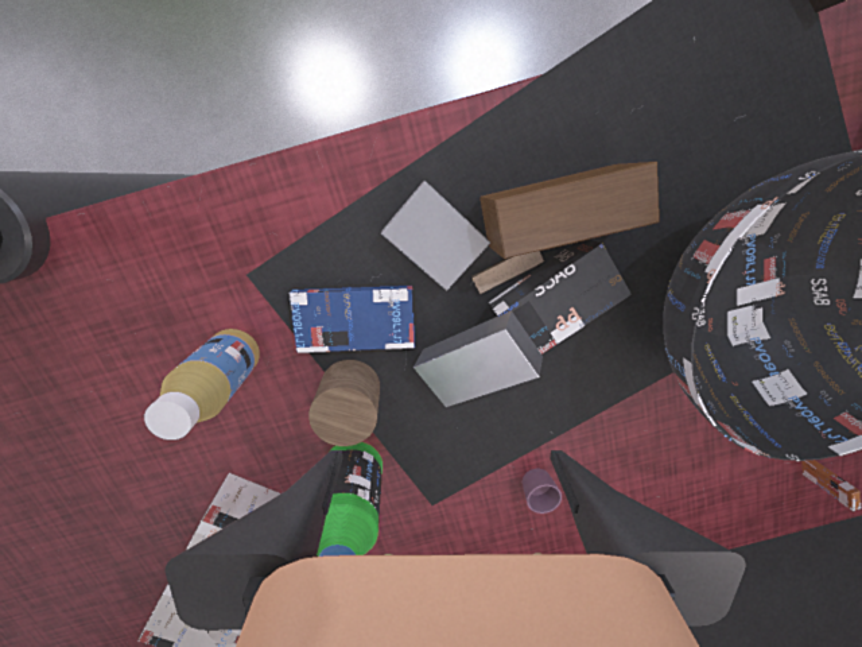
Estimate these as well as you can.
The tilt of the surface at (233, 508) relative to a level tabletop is 90°.
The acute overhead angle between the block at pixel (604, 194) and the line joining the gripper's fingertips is 14°.
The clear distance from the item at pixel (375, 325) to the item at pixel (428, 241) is 2.1 cm.
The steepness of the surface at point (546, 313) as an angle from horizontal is 0°.
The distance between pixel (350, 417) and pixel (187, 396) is 12.7 cm.
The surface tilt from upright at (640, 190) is 90°.
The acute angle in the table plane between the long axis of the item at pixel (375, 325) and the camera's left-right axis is 1°.
